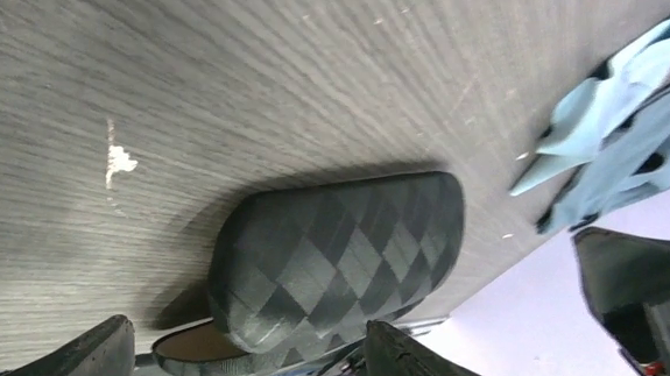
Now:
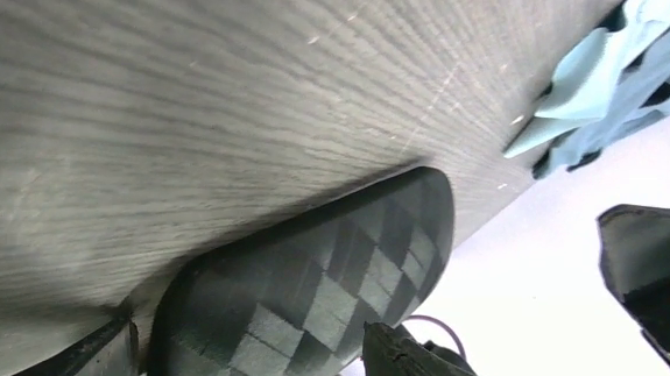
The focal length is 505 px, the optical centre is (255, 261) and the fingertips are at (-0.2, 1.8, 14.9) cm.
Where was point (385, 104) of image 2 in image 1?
[418, 97]
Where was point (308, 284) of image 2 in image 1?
[344, 229]
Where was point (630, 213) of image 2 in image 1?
[599, 234]
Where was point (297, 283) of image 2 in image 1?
[336, 226]
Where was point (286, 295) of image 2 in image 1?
[329, 236]
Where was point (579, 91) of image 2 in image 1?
[575, 130]
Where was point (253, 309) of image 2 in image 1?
[300, 237]
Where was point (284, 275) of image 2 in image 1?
[326, 218]
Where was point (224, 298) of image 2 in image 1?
[278, 223]
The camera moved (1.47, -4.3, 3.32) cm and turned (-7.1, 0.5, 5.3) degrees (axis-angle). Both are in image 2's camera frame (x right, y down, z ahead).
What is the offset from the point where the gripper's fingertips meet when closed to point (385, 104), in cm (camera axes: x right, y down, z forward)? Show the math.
Match in image 1: (418, 97)
Lens distortion: small
Corrected for the turn = (418, 97) rotated by (7.1, -0.5, -5.3) degrees = (402, 10)
Parallax in y = 10 - 104 = -94 px
Pixels from centre = 10 - 261 = -251 px
Depth = (focal length * move down - pixels from centre * move ahead) / parallax = (505 * (-4.3) - (-251) * 3.32) / (-94) = (-2171.5 - (-833.32)) / (-94) = -1338.18 / (-94) = 14.2 cm
Right of the camera = (x - centre x) * depth / focal length = (385 - 255) * 14.2 / 505 = 3.7 cm
Down from the camera = (y - centre y) * depth / focal length = (104 - 261) * 14.2 / 505 = -4.4 cm
Offset = (right, down, depth) - fingertips = (3.7, -4.4, 14.2) - (-0.2, 1.8, 14.9) = (3.9, -6.2, -0.7) cm
Between the fingers? no
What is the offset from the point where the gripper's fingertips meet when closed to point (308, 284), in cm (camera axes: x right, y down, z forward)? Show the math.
Match in image 1: (344, 229)
Lens distortion: small
Corrected for the turn = (344, 229) rotated by (7.1, -0.5, -5.3) degrees = (335, 157)
Parallax in y = 157 - 284 = -127 px
Pixels from centre = 157 - 261 = -104 px
Depth = (focal length * move down - pixels from centre * move ahead) / parallax = (505 * (-4.3) - (-104) * 3.32) / (-127) = (-2171.5 - (-345.28)) / (-127) = -1826.22 / (-127) = 14.4 cm
Right of the camera = (x - centre x) * depth / focal length = (308 - 255) * 14.4 / 505 = 1.5 cm
Down from the camera = (y - centre y) * depth / focal length = (284 - 261) * 14.4 / 505 = 0.7 cm
Offset = (right, down, depth) - fingertips = (1.5, 0.7, 14.4) - (-0.2, 1.8, 14.9) = (1.7, -1.1, -0.5) cm
Between the fingers? maybe
